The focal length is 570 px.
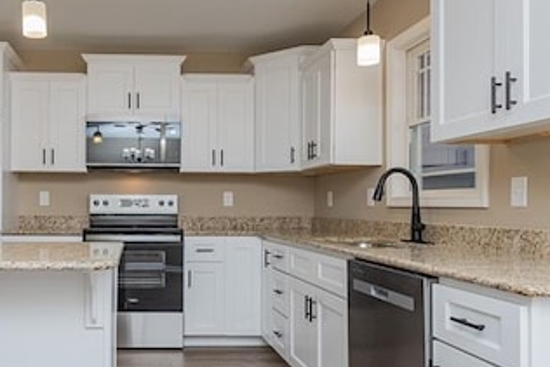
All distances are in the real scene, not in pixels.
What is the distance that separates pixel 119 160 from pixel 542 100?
322 centimetres

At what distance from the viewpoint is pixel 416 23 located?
3.35m

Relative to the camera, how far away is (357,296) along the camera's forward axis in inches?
94.9

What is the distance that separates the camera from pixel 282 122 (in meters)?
4.52

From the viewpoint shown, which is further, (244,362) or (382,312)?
(244,362)

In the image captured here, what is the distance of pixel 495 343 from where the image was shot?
1.61 meters

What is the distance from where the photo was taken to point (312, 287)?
313 cm

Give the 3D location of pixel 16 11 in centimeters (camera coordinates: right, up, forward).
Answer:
(-180, 120, 377)

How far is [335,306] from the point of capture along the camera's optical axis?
2783 millimetres

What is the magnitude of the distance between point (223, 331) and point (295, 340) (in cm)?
92

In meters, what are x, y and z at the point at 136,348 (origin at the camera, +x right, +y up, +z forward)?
(-1.02, -1.21, 4.03)

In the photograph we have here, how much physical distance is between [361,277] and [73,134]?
287cm

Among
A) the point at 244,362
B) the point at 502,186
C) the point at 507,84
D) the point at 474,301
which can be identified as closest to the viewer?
the point at 474,301

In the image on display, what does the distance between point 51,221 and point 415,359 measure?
11.6ft

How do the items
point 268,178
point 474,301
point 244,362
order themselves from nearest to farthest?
point 474,301
point 244,362
point 268,178

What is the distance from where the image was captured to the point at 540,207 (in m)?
2.42

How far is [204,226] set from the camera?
4841mm

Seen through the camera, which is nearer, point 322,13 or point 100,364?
point 100,364

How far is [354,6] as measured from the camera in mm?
3973

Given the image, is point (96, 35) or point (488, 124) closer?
point (488, 124)

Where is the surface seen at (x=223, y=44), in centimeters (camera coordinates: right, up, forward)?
(-44, 115, 474)

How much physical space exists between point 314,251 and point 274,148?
5.27 ft

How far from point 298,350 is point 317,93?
5.75 feet
